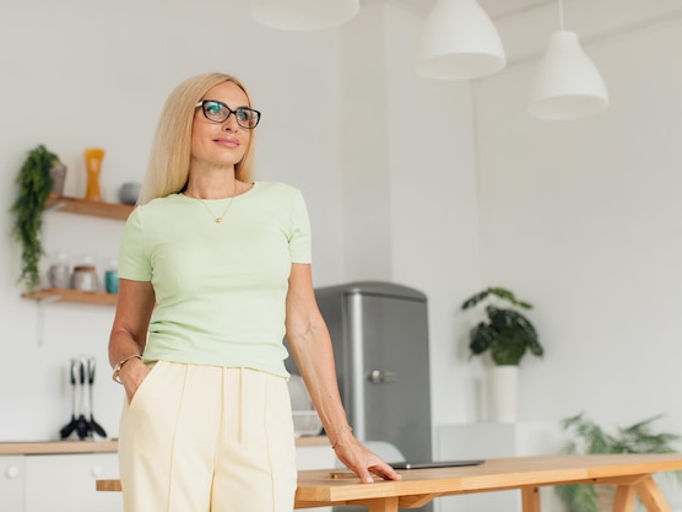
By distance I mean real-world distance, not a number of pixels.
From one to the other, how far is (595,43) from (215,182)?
4010mm

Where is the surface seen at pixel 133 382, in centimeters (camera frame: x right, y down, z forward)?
(-34, 20, 169)

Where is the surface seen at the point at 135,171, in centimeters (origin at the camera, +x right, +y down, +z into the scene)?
(-89, -37, 454)

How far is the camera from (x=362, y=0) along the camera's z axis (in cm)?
551

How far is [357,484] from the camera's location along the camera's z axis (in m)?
1.79

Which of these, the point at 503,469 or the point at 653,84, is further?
the point at 653,84

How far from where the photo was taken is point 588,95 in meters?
3.41

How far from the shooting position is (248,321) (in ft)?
5.67

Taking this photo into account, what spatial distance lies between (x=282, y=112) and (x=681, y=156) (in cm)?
197

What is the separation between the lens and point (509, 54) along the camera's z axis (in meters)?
5.69

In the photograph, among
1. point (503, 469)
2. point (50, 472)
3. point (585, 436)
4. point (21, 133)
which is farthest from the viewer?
point (585, 436)

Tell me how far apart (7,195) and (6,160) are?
0.14 metres

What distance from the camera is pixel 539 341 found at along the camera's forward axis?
5.49 meters

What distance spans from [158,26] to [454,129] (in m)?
1.84

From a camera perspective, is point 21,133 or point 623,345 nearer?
point 21,133

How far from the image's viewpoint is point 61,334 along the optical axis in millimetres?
4182

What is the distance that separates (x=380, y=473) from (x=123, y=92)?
10.1 feet

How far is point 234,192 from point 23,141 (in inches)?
99.8

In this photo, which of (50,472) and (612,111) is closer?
(50,472)

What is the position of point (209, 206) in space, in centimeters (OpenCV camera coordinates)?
(-23, -9, 183)

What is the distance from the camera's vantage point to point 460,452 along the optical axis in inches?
207

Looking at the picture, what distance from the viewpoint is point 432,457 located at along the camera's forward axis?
5199 mm

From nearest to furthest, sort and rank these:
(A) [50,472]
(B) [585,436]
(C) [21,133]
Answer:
1. (A) [50,472]
2. (C) [21,133]
3. (B) [585,436]
